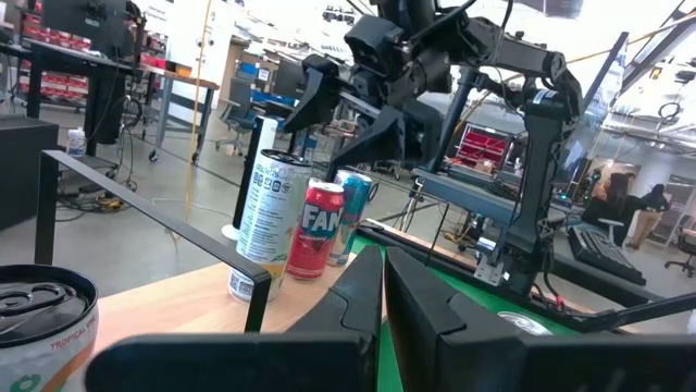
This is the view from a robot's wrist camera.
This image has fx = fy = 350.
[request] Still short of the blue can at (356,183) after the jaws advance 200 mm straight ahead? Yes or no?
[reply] Yes
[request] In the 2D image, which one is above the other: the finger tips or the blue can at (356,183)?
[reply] The blue can at (356,183)
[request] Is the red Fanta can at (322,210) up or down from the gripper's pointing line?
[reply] Down
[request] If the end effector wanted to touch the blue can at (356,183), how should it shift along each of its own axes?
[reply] 4 mm to the left / 95 mm down / 384 mm forward
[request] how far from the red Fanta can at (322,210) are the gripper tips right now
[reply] 310 mm
